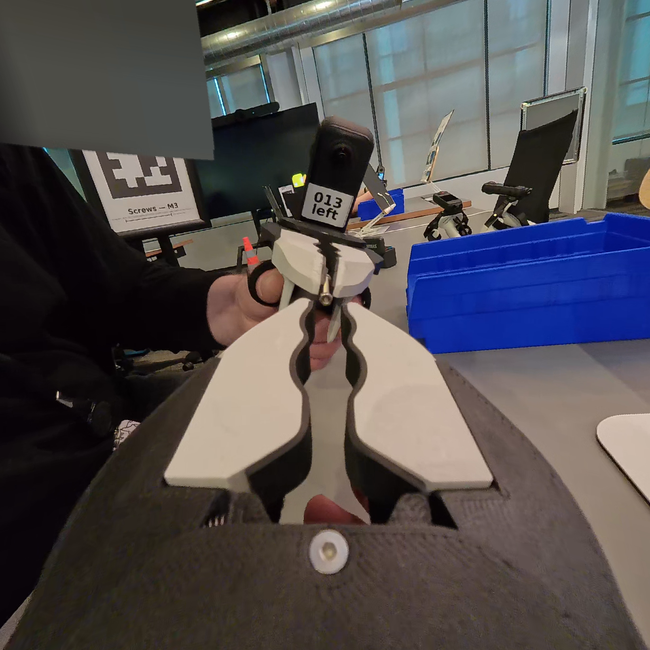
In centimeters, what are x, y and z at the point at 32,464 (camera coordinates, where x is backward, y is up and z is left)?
(-22.5, -9.5, 19.9)

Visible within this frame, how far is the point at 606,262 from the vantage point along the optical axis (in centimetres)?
30.8

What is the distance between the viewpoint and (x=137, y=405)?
1.201ft

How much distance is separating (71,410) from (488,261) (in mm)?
557

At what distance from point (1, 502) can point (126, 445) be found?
0.224m

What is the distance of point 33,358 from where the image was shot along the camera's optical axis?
9.69 inches

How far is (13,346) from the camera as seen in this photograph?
0.240m

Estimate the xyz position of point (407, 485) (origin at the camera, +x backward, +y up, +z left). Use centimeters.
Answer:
(-6.5, -3.2, -1.7)

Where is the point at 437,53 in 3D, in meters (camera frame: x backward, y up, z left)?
(-4.282, 3.590, -1.493)

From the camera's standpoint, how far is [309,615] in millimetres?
44

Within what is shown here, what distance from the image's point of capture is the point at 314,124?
3.659 meters

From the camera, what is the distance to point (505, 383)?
1.050 feet

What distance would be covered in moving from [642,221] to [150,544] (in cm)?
56.5

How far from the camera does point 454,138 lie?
4.627 meters

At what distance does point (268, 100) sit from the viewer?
4.699 m

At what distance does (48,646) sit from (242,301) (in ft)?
0.888

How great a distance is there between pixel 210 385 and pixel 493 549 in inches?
2.74

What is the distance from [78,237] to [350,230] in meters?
1.766
